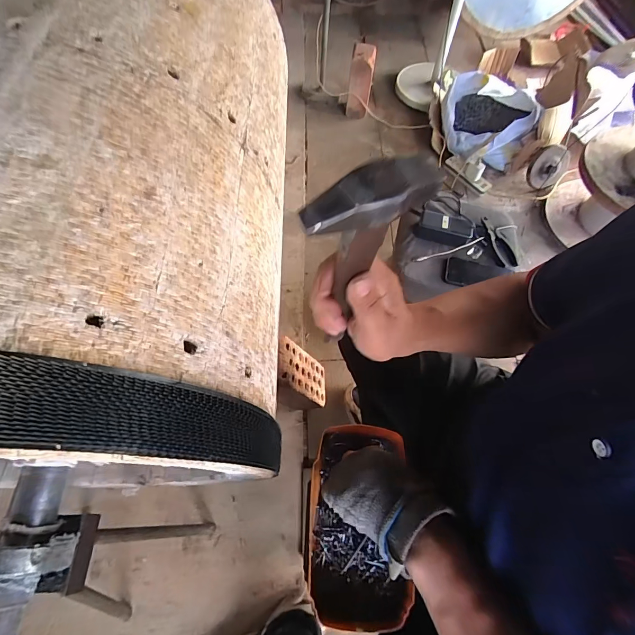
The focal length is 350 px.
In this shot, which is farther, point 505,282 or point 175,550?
point 175,550

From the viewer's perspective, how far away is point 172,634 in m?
0.702

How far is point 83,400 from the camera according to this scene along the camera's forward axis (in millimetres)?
269

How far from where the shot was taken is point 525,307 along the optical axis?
395mm

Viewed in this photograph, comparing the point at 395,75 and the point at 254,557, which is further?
the point at 395,75

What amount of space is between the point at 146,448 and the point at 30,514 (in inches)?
11.31

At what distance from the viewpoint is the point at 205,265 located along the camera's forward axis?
0.400 meters

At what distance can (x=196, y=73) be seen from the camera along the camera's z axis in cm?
50.0

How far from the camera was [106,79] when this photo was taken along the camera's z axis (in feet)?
1.345

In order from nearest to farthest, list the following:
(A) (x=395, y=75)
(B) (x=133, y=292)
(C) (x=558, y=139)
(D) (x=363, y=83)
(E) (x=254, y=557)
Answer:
(B) (x=133, y=292), (E) (x=254, y=557), (C) (x=558, y=139), (D) (x=363, y=83), (A) (x=395, y=75)

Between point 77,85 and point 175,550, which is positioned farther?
point 175,550

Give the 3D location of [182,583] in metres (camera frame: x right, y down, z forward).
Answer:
(-0.287, 0.565, 0.741)

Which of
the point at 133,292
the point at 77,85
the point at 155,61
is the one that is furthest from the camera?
the point at 155,61

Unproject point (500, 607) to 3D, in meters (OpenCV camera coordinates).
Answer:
(0.160, 0.252, 0.304)

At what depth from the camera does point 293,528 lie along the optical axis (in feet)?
2.585

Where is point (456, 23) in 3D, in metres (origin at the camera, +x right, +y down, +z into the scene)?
(0.542, -1.148, 1.361)

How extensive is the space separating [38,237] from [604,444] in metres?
0.444

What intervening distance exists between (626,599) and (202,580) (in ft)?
2.633

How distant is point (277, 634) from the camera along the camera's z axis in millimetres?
611

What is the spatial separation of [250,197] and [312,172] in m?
0.925

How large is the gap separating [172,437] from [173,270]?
167 mm

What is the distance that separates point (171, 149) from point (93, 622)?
0.909m

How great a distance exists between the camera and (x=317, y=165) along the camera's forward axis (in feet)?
4.513
